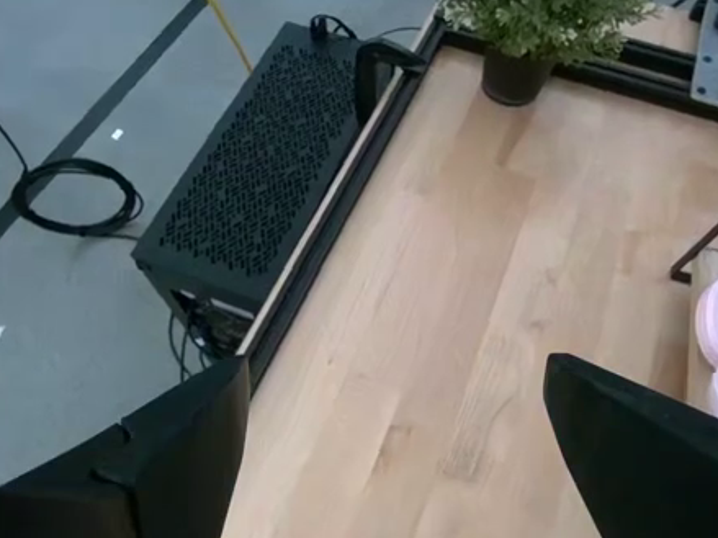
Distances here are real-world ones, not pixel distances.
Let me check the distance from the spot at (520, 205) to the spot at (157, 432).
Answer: 499 mm.
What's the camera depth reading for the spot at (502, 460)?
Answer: 411 mm.
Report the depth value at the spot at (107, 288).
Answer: 1397 mm.
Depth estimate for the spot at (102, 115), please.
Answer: 1683 mm.
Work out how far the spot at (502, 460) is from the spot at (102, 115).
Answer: 1706 mm.
